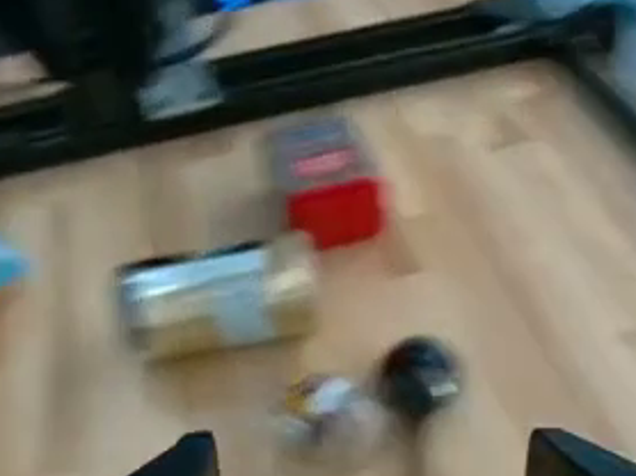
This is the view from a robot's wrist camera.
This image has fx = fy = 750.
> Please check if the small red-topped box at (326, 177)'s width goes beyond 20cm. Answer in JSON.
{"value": false}
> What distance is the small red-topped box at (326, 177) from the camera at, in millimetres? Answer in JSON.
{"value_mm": 472}
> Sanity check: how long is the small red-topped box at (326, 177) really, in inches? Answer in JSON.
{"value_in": 3.6}
